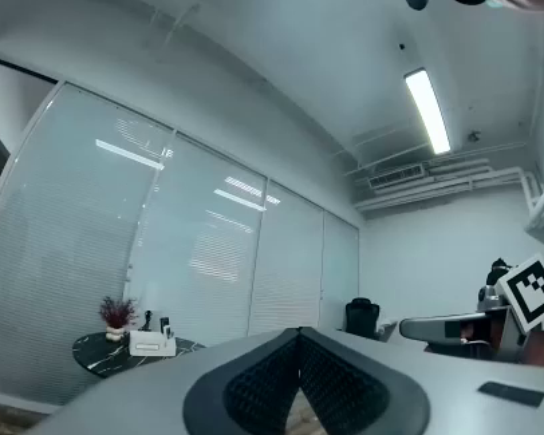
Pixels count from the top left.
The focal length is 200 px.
Tell me whether the spot at pixel (173, 228) is closer to the camera than the box @ (149, 344). If it isn't there, say None.

No

Of the spot at pixel (379, 332) and the spot at pixel (346, 295), which is a longer way from the camera?

The spot at pixel (346, 295)

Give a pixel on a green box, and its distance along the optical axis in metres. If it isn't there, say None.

None

